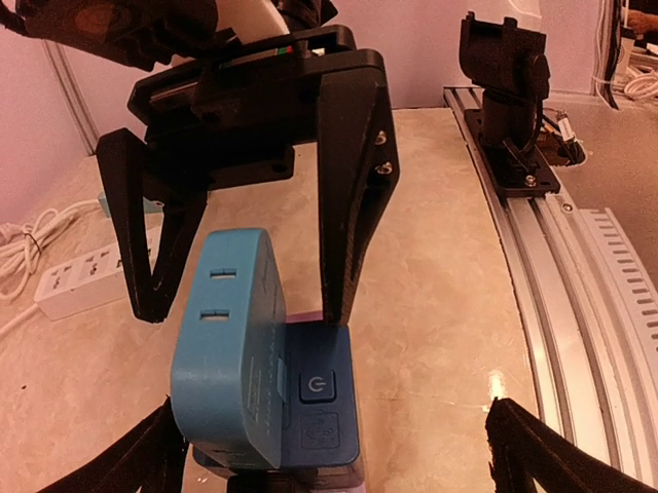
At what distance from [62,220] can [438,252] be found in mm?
465

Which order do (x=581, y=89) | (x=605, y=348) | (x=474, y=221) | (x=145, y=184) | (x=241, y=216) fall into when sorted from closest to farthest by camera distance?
(x=145, y=184), (x=605, y=348), (x=474, y=221), (x=241, y=216), (x=581, y=89)

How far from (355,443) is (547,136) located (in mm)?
439

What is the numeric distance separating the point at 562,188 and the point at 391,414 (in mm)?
282

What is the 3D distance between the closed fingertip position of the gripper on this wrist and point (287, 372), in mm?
33

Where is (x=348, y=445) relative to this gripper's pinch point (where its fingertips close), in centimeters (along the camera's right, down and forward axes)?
(0.4, 1.2, 1.0)

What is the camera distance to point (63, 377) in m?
0.240

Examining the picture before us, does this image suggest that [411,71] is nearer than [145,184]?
No

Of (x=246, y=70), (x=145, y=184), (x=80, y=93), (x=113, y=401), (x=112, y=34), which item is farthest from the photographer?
(x=80, y=93)

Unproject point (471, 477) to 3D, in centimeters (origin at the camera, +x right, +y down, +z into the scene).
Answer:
(7.6, 12.4, 15.8)

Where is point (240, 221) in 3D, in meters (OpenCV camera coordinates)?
(-0.091, -0.026, 0.358)

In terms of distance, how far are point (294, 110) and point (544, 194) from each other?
0.291 meters

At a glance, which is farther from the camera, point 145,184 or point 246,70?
point 145,184

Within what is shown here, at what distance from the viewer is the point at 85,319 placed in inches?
11.29

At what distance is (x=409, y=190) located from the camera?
352 millimetres

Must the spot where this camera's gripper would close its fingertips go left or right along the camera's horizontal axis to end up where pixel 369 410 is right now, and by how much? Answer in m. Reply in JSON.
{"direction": "right", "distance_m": 0.022}

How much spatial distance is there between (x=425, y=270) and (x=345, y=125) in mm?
193

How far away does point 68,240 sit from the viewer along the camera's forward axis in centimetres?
39.6

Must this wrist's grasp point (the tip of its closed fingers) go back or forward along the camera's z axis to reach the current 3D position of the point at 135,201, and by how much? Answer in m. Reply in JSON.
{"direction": "forward", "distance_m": 0.028}

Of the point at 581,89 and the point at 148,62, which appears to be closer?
the point at 148,62

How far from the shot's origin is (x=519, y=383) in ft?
0.629

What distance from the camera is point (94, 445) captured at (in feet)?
0.636

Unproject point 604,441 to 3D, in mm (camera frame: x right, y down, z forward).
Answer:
(160, 114, 148)

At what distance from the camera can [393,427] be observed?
0.189 m

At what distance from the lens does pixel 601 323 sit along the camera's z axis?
20.3 cm

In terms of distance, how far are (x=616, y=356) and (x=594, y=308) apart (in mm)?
42

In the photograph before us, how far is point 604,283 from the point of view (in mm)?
226
